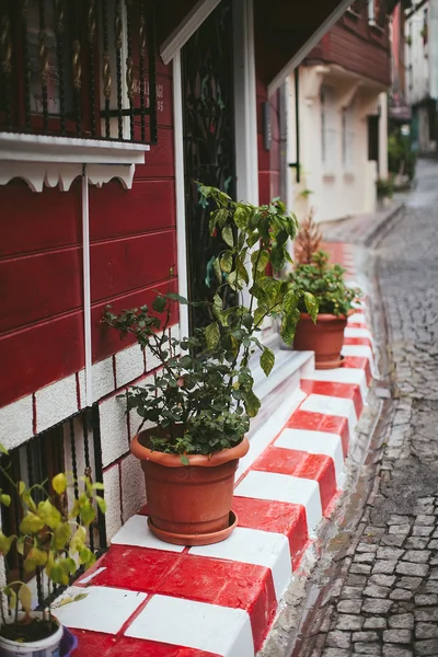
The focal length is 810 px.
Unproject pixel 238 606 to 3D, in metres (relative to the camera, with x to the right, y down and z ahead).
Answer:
(0.08, 1.09, 3.19)

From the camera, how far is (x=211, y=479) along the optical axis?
11.8ft

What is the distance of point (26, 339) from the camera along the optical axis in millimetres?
3045

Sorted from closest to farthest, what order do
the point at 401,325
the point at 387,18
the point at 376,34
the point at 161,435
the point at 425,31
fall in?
1. the point at 161,435
2. the point at 387,18
3. the point at 401,325
4. the point at 376,34
5. the point at 425,31

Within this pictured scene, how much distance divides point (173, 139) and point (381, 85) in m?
17.1

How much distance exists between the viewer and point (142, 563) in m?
3.54

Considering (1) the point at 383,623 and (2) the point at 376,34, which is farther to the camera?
(2) the point at 376,34

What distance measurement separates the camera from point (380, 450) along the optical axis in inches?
217

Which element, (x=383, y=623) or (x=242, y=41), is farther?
(x=242, y=41)

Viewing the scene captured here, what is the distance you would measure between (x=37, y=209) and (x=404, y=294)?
7953 millimetres

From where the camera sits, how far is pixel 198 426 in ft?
12.0

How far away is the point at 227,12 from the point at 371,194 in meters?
16.3

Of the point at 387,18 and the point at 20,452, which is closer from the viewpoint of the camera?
the point at 20,452

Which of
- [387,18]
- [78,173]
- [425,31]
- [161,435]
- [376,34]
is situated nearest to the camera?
[78,173]

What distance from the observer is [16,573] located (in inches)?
137

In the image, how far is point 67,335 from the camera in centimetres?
335

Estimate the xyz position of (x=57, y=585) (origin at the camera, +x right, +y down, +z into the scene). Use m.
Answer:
(-0.67, 1.07, 3.39)

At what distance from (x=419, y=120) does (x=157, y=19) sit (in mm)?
47381

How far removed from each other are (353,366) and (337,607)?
3.30 m

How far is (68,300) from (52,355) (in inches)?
10.2

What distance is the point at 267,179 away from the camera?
6.15m

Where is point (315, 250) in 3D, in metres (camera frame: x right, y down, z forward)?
(0.98, -0.79, 8.23)

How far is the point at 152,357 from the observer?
4.19 meters
